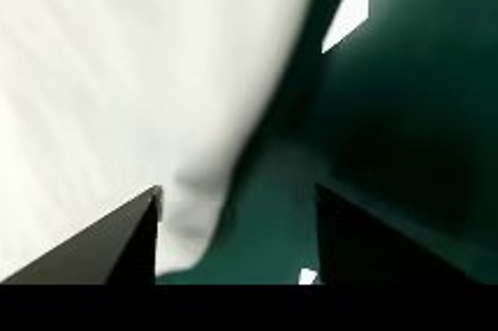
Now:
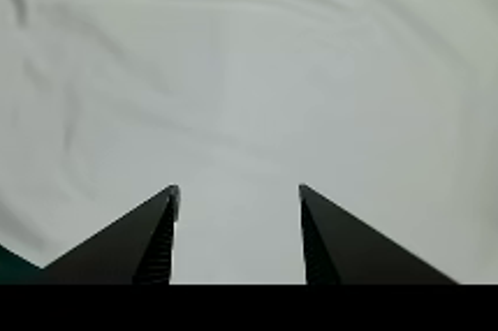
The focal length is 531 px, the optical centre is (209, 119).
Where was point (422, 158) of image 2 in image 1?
out of view
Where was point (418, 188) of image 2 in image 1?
out of view
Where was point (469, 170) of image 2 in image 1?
out of view
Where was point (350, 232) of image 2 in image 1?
on the gripper
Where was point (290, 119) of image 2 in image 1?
out of view
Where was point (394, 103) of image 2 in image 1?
out of view
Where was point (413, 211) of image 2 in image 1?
out of view
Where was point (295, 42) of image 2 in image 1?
out of view
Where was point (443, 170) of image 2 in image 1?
out of view
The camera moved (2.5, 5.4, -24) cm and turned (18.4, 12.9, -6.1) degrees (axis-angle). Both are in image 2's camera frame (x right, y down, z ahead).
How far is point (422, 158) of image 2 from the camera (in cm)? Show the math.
Same point in image 1: out of view, so can't triangulate
Depth by eye: about 35.1 cm
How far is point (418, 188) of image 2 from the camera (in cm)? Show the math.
Same point in image 1: out of view, so can't triangulate
Depth by eye: about 35.3 cm
